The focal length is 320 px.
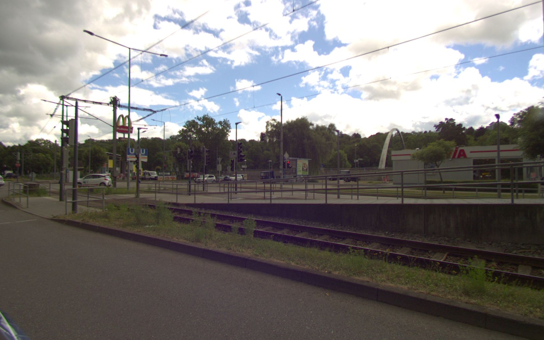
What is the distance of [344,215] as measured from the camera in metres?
9.89

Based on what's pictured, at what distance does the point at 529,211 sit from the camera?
23.5ft

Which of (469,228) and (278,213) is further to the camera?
(278,213)

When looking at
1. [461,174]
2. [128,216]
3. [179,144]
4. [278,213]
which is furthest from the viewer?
[179,144]

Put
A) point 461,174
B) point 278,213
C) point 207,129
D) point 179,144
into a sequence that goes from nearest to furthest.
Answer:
point 278,213 < point 461,174 < point 179,144 < point 207,129

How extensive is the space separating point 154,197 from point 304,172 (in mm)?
37363

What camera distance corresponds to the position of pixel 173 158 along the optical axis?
7020 cm

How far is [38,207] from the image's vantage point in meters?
13.7

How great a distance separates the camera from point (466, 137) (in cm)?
7645

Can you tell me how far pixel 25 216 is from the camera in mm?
11183

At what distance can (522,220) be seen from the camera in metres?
7.23

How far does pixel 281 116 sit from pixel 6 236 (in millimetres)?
32702

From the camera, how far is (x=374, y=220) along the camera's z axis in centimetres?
931

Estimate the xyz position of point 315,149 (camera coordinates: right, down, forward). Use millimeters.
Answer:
(8844, -4022, 65207)

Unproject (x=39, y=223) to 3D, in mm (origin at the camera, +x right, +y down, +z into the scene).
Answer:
(-7233, 1623, 9521)

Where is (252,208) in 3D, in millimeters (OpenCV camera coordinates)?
(-792, 1445, 12366)

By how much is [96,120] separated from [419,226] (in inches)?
1013

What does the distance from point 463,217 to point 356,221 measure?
2.76m

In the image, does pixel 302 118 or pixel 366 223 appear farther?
pixel 302 118

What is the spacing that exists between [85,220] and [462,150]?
124 ft

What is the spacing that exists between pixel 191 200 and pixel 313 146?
5036 centimetres

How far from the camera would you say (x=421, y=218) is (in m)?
8.48

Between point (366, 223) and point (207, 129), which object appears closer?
point (366, 223)
